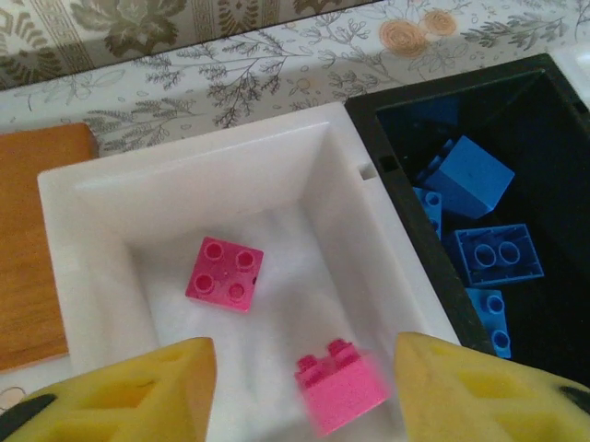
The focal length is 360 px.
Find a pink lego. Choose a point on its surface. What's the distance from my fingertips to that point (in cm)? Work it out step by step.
Where the fingertips would meet: pixel (305, 352), depth ≈ 9.4 cm
Pink lego: pixel (226, 269), depth ≈ 17.9 cm
Forward = object depth - fingertip depth = 17.9 - 9.4 = 8.5 cm
Right of the fingertips ≈ -3.8 cm
Down from the fingertips ≈ -1.1 cm
Straight-line distance = √(forward² + right² + down²) = √(8.5² + (-3.8)² + (-1.1)²) = 9.4 cm
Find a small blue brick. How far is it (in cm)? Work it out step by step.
Position in the image: (472, 180)
Edge pixels: (435, 158), (496, 204)
Size in the image = √((496 - 435)² + (204 - 158)²) = 76 px
Real size ≈ 4.2 cm
Distance = focal length · real size / size in the image = 360 · 4.2 / 76 = 19.9 cm
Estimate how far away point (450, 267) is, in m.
0.135
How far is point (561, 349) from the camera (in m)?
0.211
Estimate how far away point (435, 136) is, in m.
0.204
